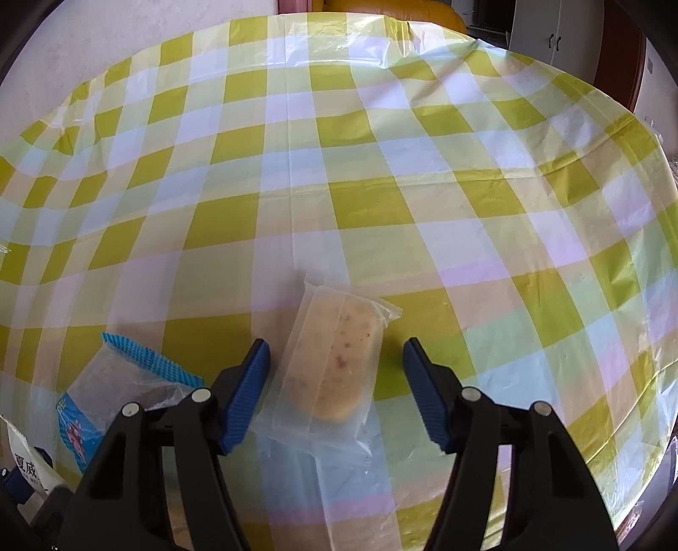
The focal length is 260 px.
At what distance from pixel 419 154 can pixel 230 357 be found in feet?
0.75

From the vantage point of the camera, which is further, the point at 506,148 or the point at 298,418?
the point at 506,148

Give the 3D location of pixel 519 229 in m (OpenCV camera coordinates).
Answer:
(0.150, -0.041, 0.175)

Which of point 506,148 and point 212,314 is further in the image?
point 506,148

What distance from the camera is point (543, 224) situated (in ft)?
0.58

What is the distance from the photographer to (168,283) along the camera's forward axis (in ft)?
0.48

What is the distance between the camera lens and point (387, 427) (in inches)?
4.09

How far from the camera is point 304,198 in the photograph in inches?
7.58

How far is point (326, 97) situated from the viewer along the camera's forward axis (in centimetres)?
26.0

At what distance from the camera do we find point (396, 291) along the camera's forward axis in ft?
0.48

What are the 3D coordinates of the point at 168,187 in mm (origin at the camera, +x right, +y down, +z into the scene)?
(-168, -91, 207)

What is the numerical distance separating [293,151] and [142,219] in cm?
15.8

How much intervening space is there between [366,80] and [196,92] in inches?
8.95

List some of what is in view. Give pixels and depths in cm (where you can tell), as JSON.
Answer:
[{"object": "blue packet", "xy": [115, 390]}, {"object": "table", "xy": [382, 170], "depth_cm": 21.2}, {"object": "cake bar", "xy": [335, 369], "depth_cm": 10.4}, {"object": "white packet", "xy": [30, 466]}]

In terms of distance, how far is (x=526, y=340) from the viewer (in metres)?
0.13

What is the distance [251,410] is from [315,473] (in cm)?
4.3

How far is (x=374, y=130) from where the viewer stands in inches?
9.46

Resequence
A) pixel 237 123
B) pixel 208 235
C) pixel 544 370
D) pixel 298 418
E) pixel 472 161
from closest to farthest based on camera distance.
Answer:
pixel 298 418 < pixel 544 370 < pixel 208 235 < pixel 472 161 < pixel 237 123
